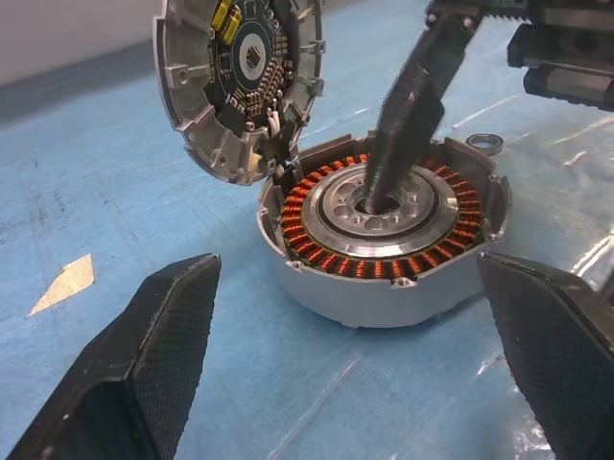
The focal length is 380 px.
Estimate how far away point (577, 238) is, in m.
0.167
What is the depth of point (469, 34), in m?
0.129
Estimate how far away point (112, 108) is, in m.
0.373
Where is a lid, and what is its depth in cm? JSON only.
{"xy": [240, 61], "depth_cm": 13.3}
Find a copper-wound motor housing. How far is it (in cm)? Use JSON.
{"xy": [366, 280], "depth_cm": 12.0}
